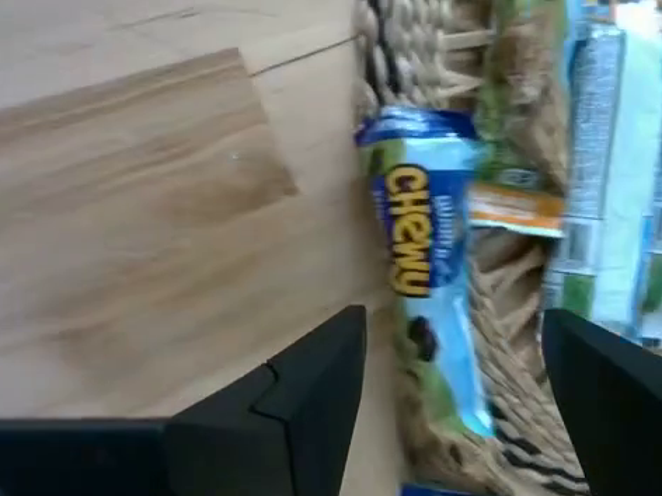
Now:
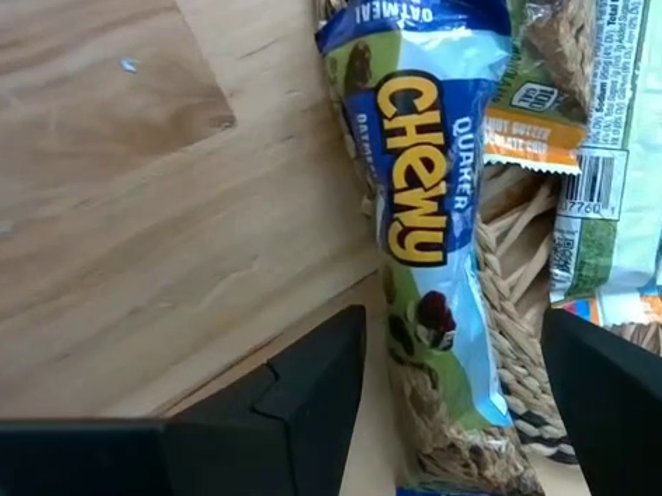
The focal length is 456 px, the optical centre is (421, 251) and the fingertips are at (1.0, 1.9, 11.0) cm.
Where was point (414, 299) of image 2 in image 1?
[406, 321]
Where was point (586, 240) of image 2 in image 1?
[569, 291]
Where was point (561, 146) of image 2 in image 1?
[542, 215]
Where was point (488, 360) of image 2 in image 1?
[473, 380]
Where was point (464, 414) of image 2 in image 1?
[446, 417]
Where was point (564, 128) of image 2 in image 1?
[544, 201]
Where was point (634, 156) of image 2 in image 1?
[609, 224]
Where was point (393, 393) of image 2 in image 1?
[396, 410]
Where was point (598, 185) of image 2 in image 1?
[577, 247]
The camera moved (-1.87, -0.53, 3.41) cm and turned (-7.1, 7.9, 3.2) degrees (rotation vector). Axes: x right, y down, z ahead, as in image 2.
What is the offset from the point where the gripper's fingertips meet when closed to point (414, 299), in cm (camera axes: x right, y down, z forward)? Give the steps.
Same point in image 1: (406, 321)
Lens distortion: small
Corrected for the turn = (406, 321) rotated by (7.1, -7.9, -3.2) degrees = (345, 267)
Parallax in x = 345 - 414 = -69 px
Pixels from centre = 345 - 421 = -76 px
Depth = (focal length * move right - pixels from centre * move ahead) / parallax = (456 * (-1.87) - (-76) * 3.41) / (-69) = (-852.72 - (-259.16)) / (-69) = -593.56 / (-69) = 8.6 cm
Right of the camera = (x - centre x) * depth / focal length = (414 - 421) * 8.6 / 456 = -0.1 cm
Down from the camera = (y - centre y) * depth / focal length = (299 - 251) * 8.6 / 456 = 0.9 cm
From the fingertips = (right, down, depth) - fingertips = (-0.1, 0.9, 8.6) - (1.0, 1.9, 11.0) = (-1.1, -1.0, -2.4) cm
Between the fingers? maybe
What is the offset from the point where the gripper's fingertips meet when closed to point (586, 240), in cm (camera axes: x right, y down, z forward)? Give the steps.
Same point in image 1: (569, 291)
Lens distortion: small
Corrected for the turn = (569, 291) rotated by (7.1, -7.9, -3.2) degrees = (502, 228)
Parallax in x = 502 - 586 = -84 px
Pixels from centre = 502 - 421 = 81 px
Depth = (focal length * move right - pixels from centre * move ahead) / parallax = (456 * (-1.87) - 81 * 3.41) / (-84) = (-852.72 - 276.21) / (-84) = -1128.93 / (-84) = 13.4 cm
Right of the camera = (x - centre x) * depth / focal length = (586 - 421) * 13.4 / 456 = 4.8 cm
Down from the camera = (y - centre y) * depth / focal length = (240 - 251) * 13.4 / 456 = -0.3 cm
From the fingertips = (right, down, depth) - fingertips = (4.8, -0.3, 13.4) - (1.0, 1.9, 11.0) = (3.8, -2.2, 2.4) cm
Between the fingers? no
